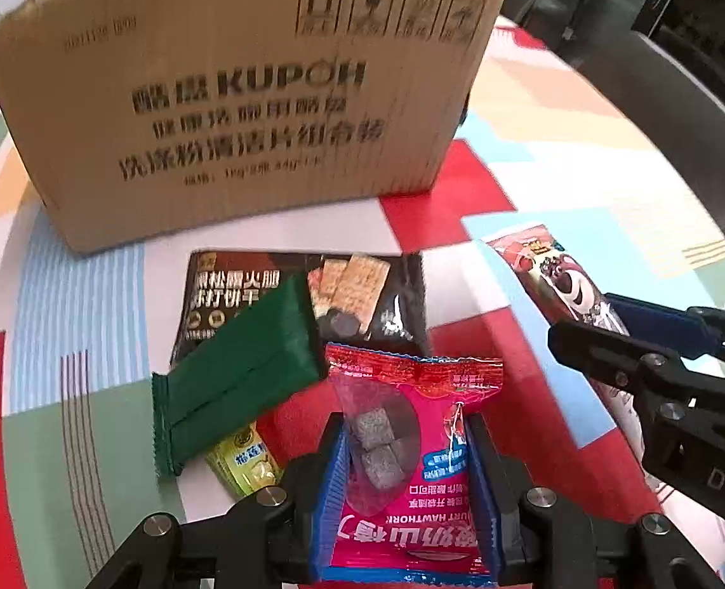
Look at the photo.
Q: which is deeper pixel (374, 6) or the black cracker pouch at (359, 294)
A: My answer is the black cracker pouch at (359, 294).
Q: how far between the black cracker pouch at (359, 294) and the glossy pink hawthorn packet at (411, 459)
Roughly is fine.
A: Looks like 10 centimeters.
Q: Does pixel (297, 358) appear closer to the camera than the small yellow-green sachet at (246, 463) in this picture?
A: Yes
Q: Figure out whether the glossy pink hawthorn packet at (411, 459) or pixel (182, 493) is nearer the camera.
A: The glossy pink hawthorn packet at (411, 459), I think.
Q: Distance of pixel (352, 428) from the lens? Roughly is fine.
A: Looks like 11 centimeters.
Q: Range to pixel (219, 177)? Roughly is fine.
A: That's 18 centimeters.
